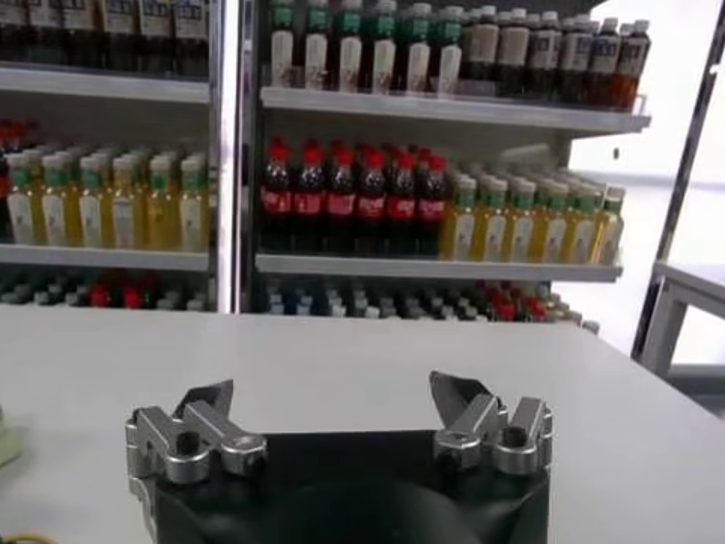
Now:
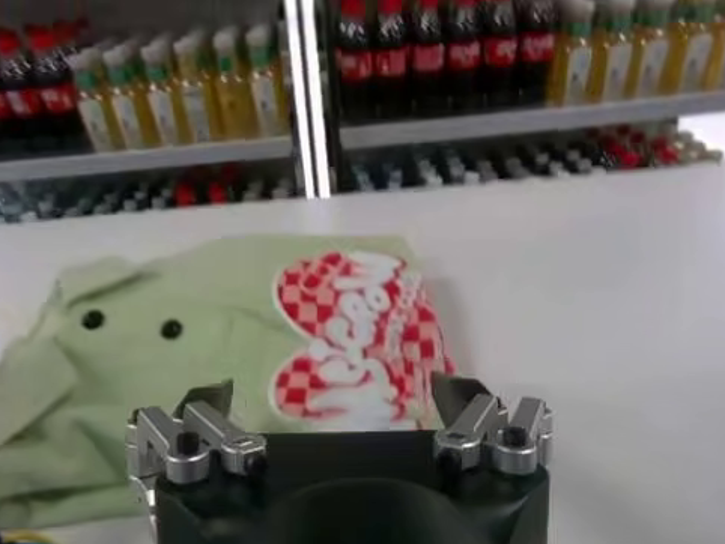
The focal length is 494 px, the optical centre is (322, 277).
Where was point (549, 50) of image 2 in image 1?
[440, 212]
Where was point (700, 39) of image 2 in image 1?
[556, 223]
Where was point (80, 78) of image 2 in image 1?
[15, 174]
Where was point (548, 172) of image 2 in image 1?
[440, 314]
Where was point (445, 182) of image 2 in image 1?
[348, 313]
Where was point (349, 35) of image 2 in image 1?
[273, 175]
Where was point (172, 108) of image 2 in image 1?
[100, 214]
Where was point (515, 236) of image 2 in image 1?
[371, 366]
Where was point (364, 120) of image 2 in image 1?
[280, 249]
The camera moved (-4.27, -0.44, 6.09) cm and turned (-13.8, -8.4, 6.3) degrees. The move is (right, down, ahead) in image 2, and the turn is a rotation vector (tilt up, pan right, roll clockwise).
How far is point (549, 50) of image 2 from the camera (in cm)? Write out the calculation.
In image 1: (440, 212)
Lens distortion: small
Corrected for the turn = (440, 212) rotated by (13.8, 8.4, -6.3) degrees = (515, 59)
Parallax in x = 515 - 549 = -34 px
Pixels from centre = 515 - 322 = 193 px
Depth = (focal length * move right - pixels from centre * move ahead) / parallax = (494 * (-4.27) - 193 * 6.09) / (-34) = (-2109.38 - 1175.37) / (-34) = -3284.75 / (-34) = 96.6 cm
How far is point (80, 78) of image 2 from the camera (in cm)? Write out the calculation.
In image 1: (15, 174)
Lens distortion: small
Corrected for the turn = (15, 174) rotated by (13.8, 8.4, -6.3) degrees = (75, 86)
Parallax in y = 86 - 78 = 8 px, too small to triangulate
Depth ≈ 99.5 cm
